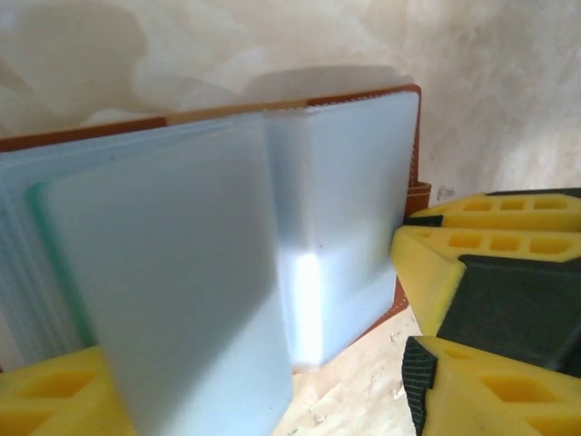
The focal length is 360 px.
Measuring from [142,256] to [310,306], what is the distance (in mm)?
66

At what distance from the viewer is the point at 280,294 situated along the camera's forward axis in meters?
0.112

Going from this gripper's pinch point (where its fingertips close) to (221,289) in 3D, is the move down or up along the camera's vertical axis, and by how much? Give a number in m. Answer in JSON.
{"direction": "up", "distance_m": 0.017}

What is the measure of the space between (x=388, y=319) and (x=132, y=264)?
0.455ft

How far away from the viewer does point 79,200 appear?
6.1 centimetres

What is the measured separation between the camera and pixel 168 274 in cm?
7.7

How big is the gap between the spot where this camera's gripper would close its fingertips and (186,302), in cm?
3.1

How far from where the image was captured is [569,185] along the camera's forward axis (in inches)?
10.71

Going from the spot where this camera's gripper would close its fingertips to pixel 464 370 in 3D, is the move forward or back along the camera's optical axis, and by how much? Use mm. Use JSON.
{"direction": "back", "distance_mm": 24}

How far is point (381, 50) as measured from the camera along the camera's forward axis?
12.9 cm

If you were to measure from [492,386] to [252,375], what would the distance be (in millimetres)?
63

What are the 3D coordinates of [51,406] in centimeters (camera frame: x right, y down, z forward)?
(-3.8, 3.0, 5.7)

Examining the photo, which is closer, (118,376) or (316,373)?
(118,376)

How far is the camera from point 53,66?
77 mm

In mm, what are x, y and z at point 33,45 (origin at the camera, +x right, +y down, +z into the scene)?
(-53, -37, 74)

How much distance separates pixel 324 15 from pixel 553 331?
0.374 ft

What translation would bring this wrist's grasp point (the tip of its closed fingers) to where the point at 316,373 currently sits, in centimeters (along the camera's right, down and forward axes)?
(1.3, 3.3, 6.2)

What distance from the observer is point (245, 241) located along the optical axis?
9.6cm

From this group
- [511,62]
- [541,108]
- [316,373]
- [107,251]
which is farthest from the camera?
[541,108]

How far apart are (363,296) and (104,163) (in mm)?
106

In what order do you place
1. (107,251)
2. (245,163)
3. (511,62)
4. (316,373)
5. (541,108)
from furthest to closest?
1. (541,108)
2. (511,62)
3. (316,373)
4. (245,163)
5. (107,251)

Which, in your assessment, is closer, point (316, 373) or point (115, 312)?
point (115, 312)

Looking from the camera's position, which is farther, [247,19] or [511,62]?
[511,62]

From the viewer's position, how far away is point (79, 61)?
79mm

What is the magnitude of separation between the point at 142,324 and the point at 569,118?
11.51 inches

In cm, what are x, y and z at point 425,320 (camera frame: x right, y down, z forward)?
(4.9, 3.4, 12.4)

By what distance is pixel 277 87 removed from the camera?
4.30 inches
